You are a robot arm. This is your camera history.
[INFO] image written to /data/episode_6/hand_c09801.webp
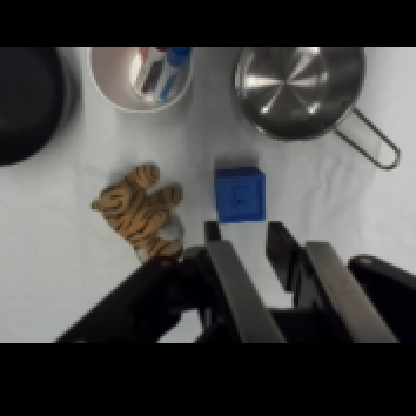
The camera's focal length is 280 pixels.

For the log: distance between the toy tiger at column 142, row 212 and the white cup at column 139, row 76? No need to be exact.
approx. 154 mm
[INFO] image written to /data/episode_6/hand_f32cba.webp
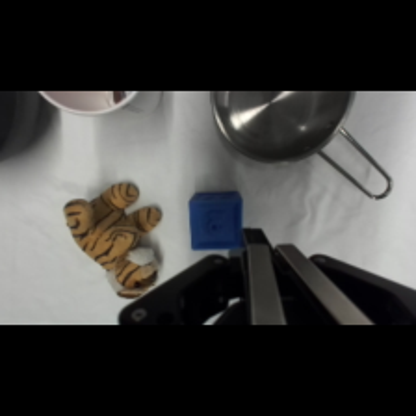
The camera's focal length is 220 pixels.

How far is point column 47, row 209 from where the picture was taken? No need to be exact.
approx. 302 mm
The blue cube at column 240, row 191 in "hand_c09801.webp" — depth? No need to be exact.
approx. 334 mm
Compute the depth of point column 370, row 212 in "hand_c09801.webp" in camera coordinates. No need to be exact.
approx. 407 mm
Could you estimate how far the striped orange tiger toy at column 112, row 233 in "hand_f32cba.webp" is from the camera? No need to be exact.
approx. 239 mm
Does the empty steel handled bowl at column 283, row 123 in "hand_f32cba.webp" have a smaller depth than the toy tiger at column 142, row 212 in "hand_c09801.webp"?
yes
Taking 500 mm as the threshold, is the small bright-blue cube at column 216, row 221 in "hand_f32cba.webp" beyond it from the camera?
no
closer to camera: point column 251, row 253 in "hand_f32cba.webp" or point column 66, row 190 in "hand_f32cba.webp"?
point column 251, row 253 in "hand_f32cba.webp"
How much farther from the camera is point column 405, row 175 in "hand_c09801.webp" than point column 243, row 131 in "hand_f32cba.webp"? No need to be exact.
125 mm
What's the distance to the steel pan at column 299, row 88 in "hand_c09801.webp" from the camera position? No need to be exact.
approx. 352 mm
